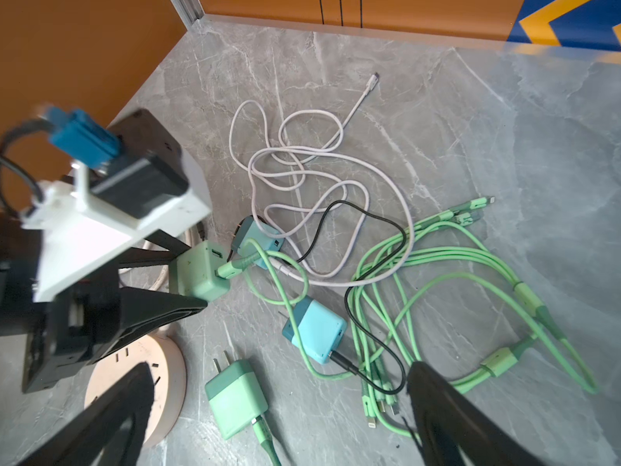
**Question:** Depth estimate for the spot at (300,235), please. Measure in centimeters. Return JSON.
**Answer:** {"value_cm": 29.8}

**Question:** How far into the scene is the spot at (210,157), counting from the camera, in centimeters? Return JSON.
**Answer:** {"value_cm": 37.3}

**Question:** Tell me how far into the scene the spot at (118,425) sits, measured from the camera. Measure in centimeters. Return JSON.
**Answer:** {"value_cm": 7.1}

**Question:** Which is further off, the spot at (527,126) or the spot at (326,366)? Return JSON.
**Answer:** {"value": "spot at (527,126)"}

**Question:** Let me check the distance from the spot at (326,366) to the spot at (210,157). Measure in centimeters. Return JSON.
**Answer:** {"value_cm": 30.1}

